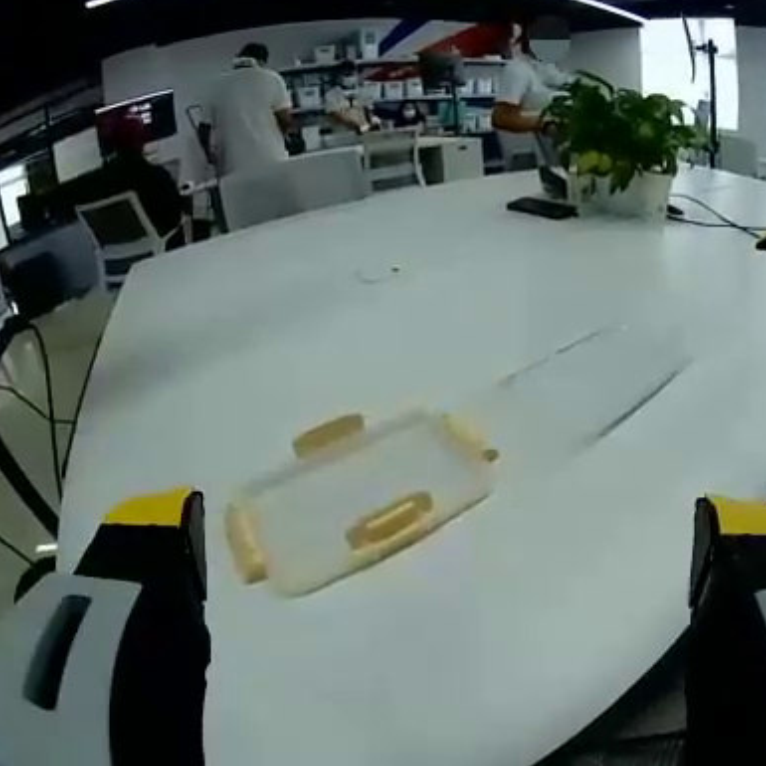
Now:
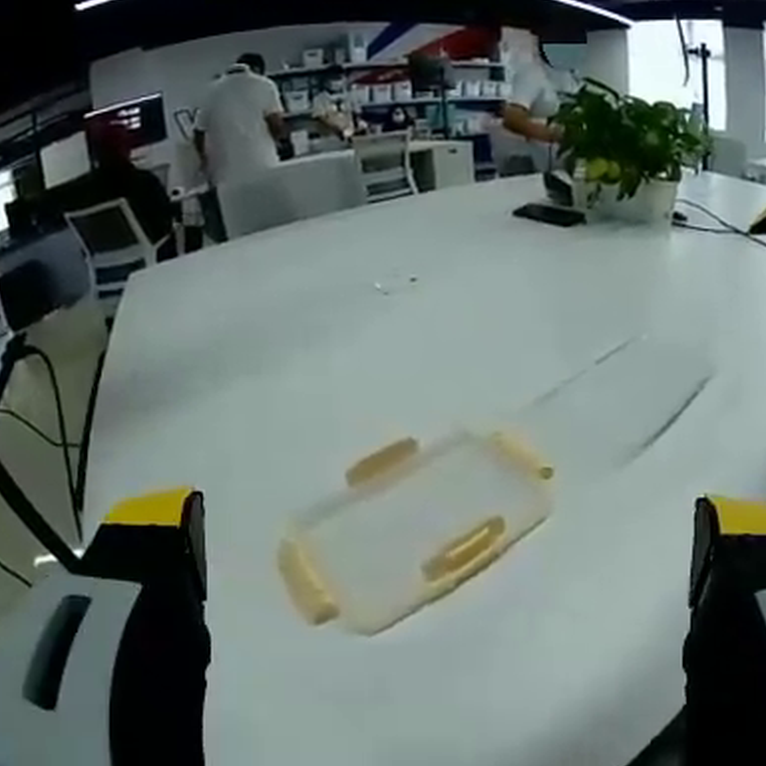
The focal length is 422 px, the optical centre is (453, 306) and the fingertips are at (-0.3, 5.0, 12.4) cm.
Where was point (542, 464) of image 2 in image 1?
[486, 447]
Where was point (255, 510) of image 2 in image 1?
[213, 477]
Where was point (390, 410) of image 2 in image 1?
[351, 390]
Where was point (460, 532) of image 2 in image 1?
[385, 505]
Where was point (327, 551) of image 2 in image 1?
[266, 517]
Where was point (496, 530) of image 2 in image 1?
[422, 505]
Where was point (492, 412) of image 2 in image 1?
[454, 393]
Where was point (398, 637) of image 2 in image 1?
[324, 601]
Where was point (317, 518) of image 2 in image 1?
[264, 486]
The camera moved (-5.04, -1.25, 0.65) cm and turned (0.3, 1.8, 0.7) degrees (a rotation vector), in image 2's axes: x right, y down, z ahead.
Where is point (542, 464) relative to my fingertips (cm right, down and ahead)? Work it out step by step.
Same point in image 1: (486, 447)
Lens distortion: small
Without the rotation = (486, 447) rotated by (-0.3, -1.8, -0.7) degrees = (474, 449)
Parallax in x = 474 − 542 = -68 px
Pixels from centre = 474 − 453 = 21 px
Depth = (focal length × move right − pixels from centre × move ahead) / parallax = (422 × (-5.04) − 21 × 0.65) / (-68) = (-2126.88 − 13.65) / (-68) = -2140.53 / (-68) = 31.5 cm
Right of the camera ≈ 7.1 cm
Down from the camera ≈ 12.7 cm
From the fingertips = (right, down, depth) − fingertips = (7.1, 12.7, 31.5) − (-0.3, 5.0, 12.4) = (7.4, 7.7, 19.1) cm
Would the fingertips close on that exact spot? no
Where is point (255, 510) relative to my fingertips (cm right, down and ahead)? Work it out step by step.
Same point in image 1: (213, 477)
Lens distortion: too large to triangulate
Estimated depth ≈ 27.2 cm
Right of the camera ≈ -15.2 cm
Down from the camera ≈ 15.8 cm
From the fingertips = (right, down, depth) − fingertips = (-15.2, 15.8, 27.2) − (-0.3, 5.0, 12.4) = (-14.9, 10.8, 14.8) cm
Would the fingertips close on that exact spot? no
